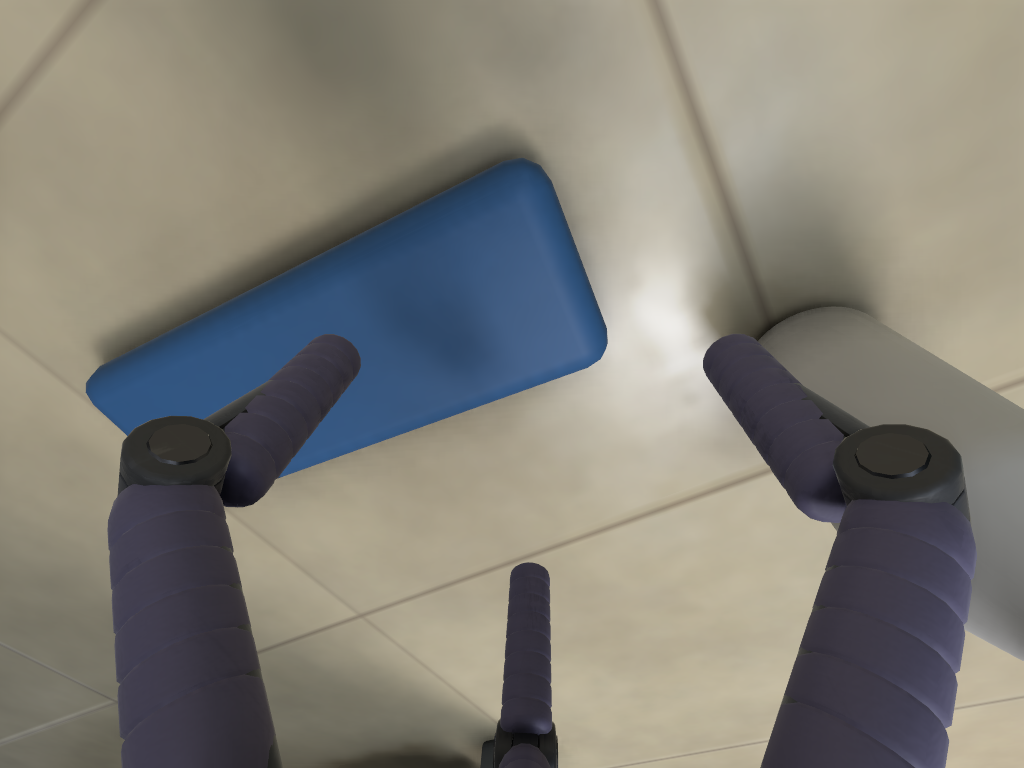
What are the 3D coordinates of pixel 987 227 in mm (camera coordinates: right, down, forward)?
(209, -69, 195)

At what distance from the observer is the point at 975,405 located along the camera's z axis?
140mm

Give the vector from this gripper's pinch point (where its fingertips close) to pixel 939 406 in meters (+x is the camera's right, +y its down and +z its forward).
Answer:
(0.133, -0.010, 0.015)

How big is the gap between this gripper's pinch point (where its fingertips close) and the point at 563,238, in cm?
9.6

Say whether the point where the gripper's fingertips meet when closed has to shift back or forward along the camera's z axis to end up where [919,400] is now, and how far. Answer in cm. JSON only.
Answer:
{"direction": "forward", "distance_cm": 2.0}

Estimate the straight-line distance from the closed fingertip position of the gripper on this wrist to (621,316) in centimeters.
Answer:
12.1

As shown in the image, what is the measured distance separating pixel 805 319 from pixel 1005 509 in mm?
110

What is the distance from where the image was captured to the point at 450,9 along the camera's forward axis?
16.6 cm

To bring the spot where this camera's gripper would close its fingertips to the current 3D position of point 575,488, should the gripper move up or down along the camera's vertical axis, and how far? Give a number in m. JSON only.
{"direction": "down", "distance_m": 0.050}

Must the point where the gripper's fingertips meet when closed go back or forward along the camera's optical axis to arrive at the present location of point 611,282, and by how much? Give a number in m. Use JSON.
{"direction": "forward", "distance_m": 0.088}

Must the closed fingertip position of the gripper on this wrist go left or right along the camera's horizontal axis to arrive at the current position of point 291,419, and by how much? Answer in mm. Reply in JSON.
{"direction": "left", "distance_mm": 47}

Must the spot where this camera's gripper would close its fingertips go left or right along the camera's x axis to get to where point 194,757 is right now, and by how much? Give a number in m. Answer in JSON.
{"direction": "left", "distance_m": 0.037}

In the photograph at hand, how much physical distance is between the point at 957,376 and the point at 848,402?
34 millimetres

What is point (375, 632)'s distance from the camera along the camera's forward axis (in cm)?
38.8

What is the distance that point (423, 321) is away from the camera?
7.87 inches

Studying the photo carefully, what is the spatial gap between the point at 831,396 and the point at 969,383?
39mm

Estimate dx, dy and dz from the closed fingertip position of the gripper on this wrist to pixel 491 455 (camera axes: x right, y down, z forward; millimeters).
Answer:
(-18, 27, 148)

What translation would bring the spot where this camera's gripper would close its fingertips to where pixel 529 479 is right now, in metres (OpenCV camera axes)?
(0.006, 0.044, 0.157)

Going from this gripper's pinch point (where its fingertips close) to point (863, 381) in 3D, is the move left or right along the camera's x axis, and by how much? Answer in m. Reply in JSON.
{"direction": "right", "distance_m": 0.126}

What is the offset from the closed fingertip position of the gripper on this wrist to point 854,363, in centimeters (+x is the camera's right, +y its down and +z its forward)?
(12.9, -2.5, 4.5)
